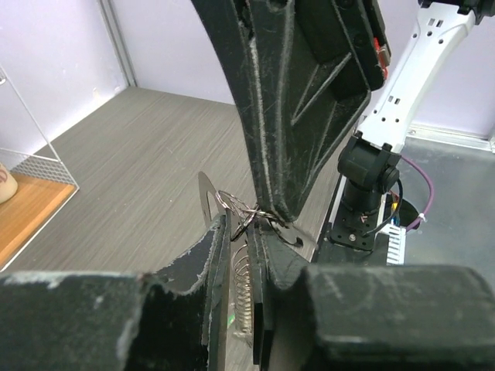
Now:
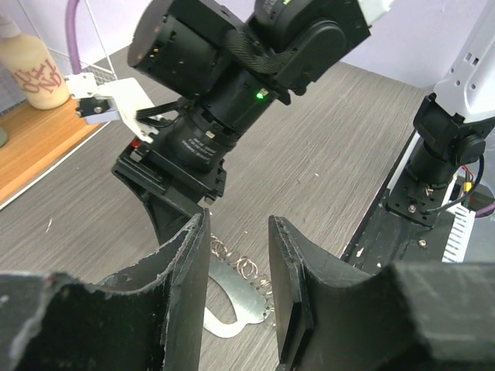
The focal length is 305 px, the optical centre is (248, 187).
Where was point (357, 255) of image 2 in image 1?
hidden
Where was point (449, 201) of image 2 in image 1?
[383, 221]
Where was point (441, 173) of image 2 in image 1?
[370, 201]
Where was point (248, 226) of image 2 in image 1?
hidden
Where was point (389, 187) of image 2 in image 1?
[330, 221]
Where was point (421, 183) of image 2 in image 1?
[356, 212]
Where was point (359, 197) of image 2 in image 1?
[305, 236]
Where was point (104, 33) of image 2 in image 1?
[43, 121]
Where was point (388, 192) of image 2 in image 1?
[330, 226]
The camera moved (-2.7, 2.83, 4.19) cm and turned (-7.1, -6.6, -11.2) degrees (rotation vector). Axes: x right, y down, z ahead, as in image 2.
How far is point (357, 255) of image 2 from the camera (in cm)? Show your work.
Same point in image 1: hidden, so can't triangulate
Estimated depth ≈ 41.1 cm
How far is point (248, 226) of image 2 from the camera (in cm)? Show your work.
Same point in image 1: hidden, so can't triangulate
Estimated depth ≈ 44.0 cm
